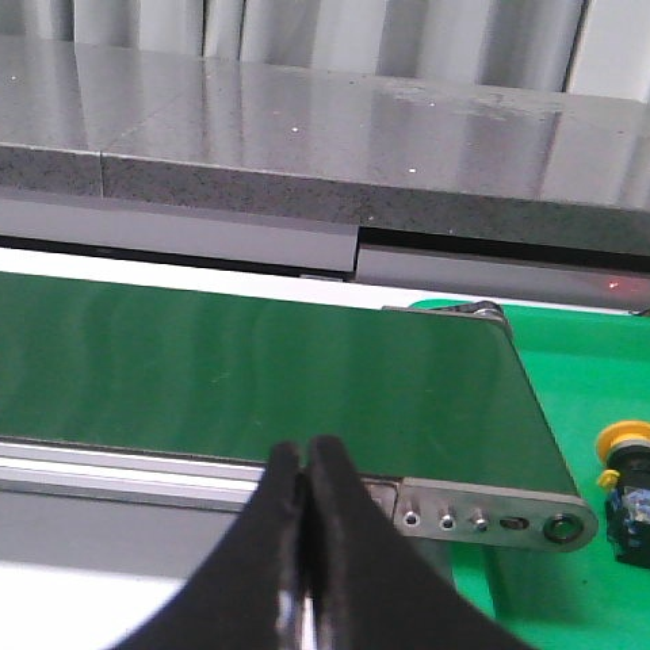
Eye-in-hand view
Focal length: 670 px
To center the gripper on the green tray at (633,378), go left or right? right
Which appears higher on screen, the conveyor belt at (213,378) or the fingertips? the conveyor belt at (213,378)
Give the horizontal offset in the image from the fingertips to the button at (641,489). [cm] right: 16.4
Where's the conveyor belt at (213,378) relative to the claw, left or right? left
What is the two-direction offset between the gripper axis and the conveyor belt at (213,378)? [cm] left: 4.8, then down: 7.4
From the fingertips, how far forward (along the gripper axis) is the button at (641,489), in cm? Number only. 18.5
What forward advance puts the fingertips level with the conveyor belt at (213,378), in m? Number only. 0.194
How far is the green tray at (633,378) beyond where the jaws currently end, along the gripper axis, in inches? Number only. 13.3
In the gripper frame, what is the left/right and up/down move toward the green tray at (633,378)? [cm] right: 23.2, then down: 14.5
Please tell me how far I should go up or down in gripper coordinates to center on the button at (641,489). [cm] down: 13.0
